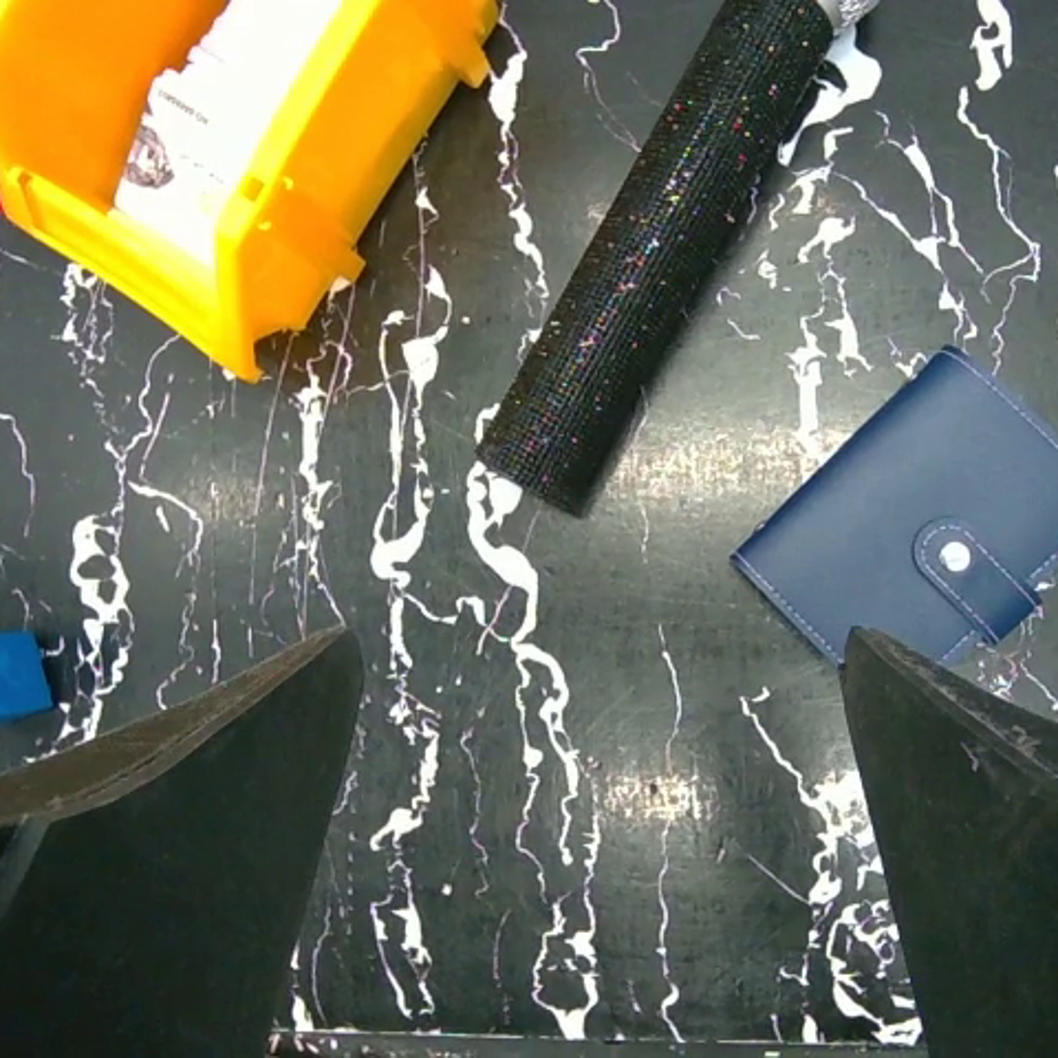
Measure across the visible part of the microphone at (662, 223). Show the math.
Actual span ≈ 4.2 cm
Edge pixels: (617, 197), (720, 257)
Apparent span = √((720 − 617)² + (257 − 197)²) = 119 px
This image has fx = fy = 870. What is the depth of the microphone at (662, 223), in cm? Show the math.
Depth = focal length × actual span / apparent span = 870 × 4.2 / 119 = 30.7 cm
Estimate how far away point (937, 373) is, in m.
0.289
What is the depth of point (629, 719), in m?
0.314
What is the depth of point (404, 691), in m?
0.328
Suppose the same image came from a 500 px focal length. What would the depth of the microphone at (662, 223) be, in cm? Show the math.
Depth = focal length × actual span / apparent span = 500 × 4.2 / 119 = 17.6 cm
